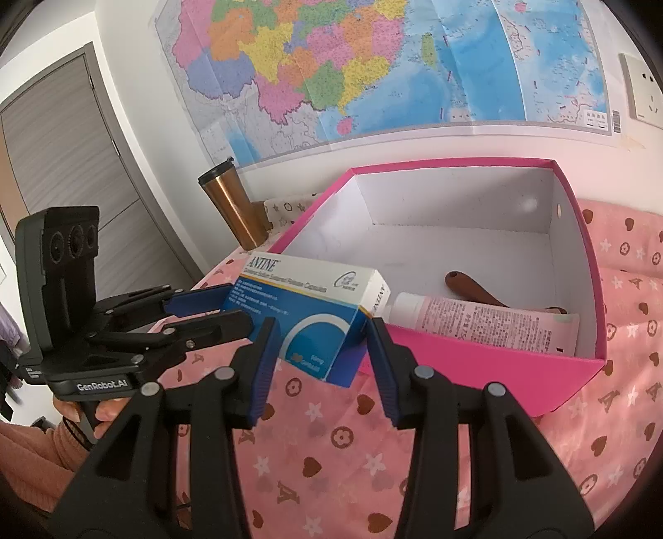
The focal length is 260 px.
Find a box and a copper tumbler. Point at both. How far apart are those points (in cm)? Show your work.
Box: at (323, 304), depth ≈ 12.6 cm
Copper tumbler: at (222, 184), depth ≈ 46.1 cm
Offset across the image ≈ 26.1 cm
Depth offset = 46.1 − 12.6 = 33.5 cm
Distance = √(offset across the image² + depth offset²) = √(26.1² + 33.5²) = 42.5 cm
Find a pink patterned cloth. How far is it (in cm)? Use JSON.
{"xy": [323, 464], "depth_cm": 16.4}
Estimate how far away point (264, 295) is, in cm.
15.6
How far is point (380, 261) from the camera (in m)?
0.344
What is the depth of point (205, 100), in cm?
51.1
